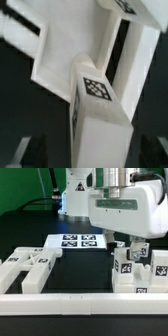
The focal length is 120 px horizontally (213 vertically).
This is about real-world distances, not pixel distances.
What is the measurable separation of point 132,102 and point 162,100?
80 millimetres

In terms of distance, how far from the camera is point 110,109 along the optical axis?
0.083 m

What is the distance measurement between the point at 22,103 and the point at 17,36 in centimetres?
5.4

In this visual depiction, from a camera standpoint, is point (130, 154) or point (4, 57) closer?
point (4, 57)

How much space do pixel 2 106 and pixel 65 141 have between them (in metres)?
0.086

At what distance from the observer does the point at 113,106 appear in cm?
8.8

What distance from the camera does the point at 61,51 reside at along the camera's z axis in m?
0.149

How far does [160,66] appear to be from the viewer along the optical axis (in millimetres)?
176

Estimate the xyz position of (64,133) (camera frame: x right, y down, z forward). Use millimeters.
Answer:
(-30, 42, 173)

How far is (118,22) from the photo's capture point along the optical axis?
127mm

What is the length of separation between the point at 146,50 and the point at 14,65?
0.155 metres

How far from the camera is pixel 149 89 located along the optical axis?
181 mm

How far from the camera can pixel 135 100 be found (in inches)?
5.67

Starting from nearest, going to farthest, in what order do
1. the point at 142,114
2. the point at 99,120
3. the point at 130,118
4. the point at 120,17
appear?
the point at 99,120 < the point at 120,17 < the point at 130,118 < the point at 142,114

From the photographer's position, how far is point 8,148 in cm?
16.4

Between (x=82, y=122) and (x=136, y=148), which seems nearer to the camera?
(x=82, y=122)

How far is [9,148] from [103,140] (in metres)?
0.151

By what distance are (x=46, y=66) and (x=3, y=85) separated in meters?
0.054

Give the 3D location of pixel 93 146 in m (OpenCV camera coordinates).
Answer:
(0.005, 0.022, 0.073)

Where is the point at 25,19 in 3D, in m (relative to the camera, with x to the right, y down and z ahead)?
(-0.068, -0.041, 0.136)

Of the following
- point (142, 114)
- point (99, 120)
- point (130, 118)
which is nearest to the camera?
point (99, 120)

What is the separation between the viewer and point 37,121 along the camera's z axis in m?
0.163

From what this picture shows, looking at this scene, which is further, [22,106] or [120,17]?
[22,106]
